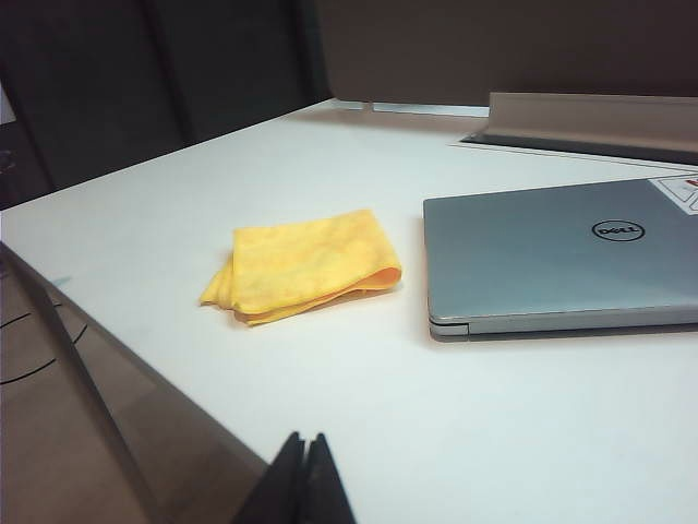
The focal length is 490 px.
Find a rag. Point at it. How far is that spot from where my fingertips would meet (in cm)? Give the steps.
Where the fingertips would meet: pixel (308, 453), depth ≈ 9.6 cm
Rag: pixel (307, 265), depth ≈ 45.5 cm
Ahead = object depth - fingertip depth = 45.5 - 9.6 = 35.9 cm
Right of the fingertips ≈ -3.5 cm
Down from the fingertips ≈ -3.2 cm
Total distance = sqrt(ahead^2 + right^2 + down^2) = sqrt(35.9^2 + (-3.5)^2 + (-3.2)^2) = 36.2 cm
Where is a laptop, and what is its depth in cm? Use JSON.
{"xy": [556, 257], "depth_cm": 39.7}
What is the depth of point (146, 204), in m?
0.72
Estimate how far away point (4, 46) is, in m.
1.82
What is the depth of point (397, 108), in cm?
101.4
